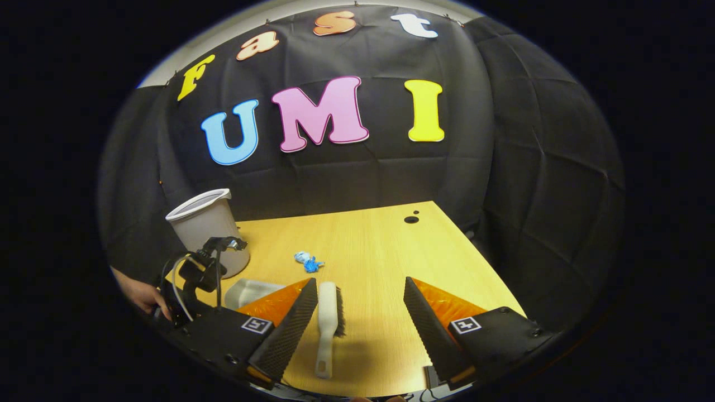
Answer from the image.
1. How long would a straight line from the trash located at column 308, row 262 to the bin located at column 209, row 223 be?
29.9 cm
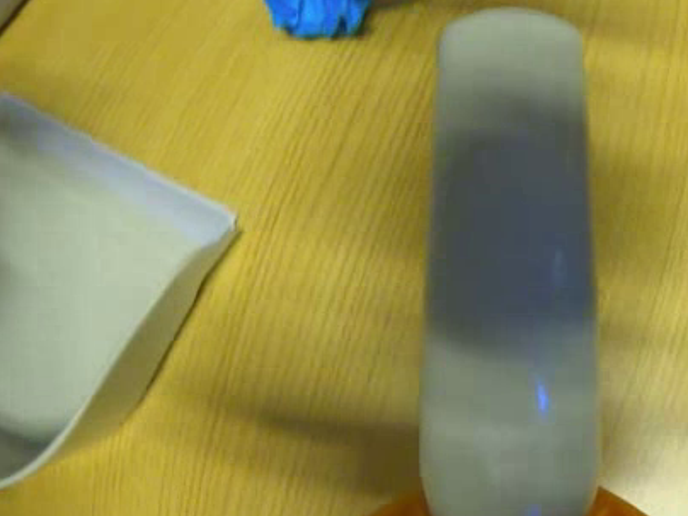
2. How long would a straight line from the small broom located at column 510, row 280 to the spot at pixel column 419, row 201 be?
9.4 cm
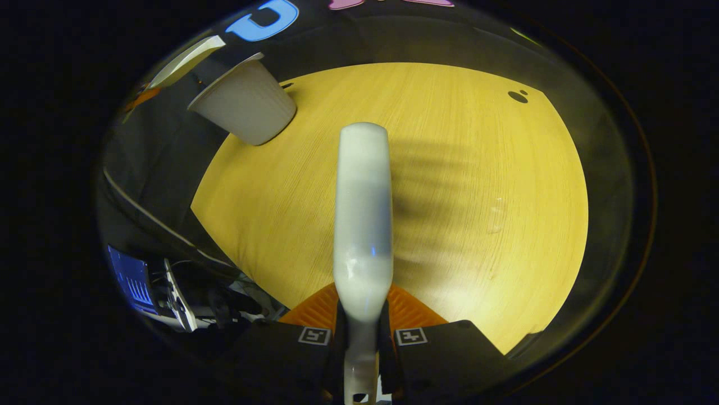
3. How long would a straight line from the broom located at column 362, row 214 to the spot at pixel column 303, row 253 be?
20.2 cm
